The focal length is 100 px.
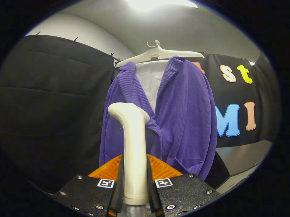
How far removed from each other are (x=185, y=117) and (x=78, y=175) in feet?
0.775

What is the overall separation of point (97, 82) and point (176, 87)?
2.825ft

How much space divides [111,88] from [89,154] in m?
0.735

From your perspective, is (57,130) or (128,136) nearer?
(128,136)

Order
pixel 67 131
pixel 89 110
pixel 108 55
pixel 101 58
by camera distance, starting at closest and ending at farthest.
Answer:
pixel 67 131 < pixel 89 110 < pixel 101 58 < pixel 108 55

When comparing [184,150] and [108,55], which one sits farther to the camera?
[108,55]

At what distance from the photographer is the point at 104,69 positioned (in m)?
0.981

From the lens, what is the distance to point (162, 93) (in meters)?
0.260

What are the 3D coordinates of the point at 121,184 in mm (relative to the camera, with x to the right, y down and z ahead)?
(-19, 79, 63)

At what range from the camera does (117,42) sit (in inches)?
72.50

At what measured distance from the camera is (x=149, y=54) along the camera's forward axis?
0.342 metres

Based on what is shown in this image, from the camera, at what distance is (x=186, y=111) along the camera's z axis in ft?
0.751

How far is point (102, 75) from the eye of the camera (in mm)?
946

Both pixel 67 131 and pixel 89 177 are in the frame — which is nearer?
pixel 89 177

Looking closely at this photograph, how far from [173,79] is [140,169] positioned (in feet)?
0.816

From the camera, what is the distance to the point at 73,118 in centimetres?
62.1

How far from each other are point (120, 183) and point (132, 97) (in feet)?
0.757

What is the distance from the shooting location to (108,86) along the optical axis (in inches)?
39.44

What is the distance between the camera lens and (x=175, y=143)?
0.693 feet

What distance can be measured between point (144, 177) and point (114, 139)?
8.75 inches

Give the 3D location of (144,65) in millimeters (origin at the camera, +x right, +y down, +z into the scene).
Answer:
(2, -175, 318)

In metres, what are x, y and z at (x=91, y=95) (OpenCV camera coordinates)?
(-0.480, -0.139, 0.795)

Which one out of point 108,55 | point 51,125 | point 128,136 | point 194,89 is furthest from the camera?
point 108,55
